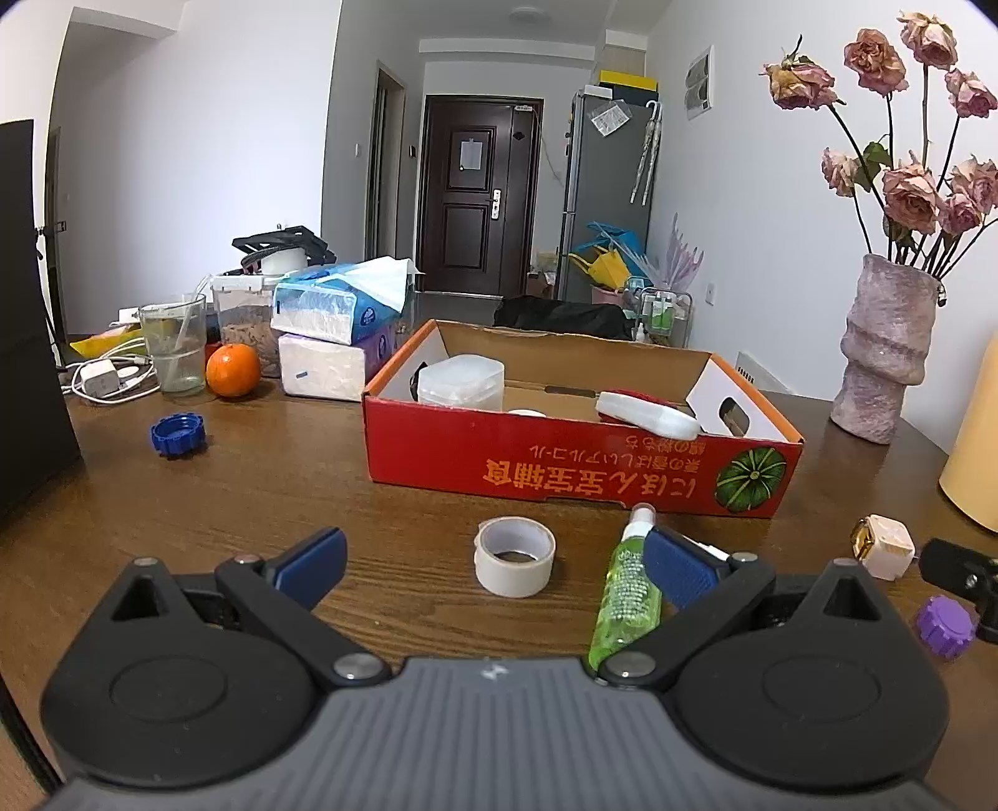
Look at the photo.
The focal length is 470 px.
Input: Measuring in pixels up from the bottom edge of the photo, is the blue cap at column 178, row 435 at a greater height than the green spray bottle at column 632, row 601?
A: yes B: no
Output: A
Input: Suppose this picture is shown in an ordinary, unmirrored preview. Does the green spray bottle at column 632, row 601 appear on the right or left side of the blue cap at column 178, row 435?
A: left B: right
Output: B
